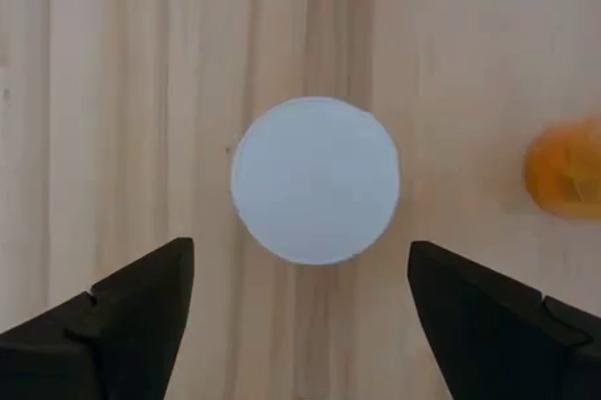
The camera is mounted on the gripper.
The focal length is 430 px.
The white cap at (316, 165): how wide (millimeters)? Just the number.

44

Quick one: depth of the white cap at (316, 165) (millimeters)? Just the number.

112

